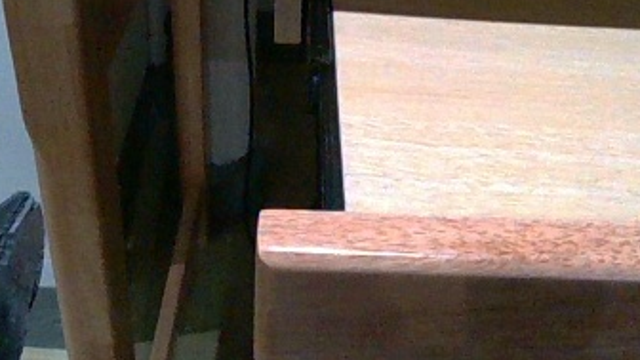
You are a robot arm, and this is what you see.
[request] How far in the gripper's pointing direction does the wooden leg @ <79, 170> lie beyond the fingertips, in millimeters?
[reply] 256 mm
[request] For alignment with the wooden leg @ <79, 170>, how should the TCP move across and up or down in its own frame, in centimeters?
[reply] 11.6 cm to the left, 18.7 cm down
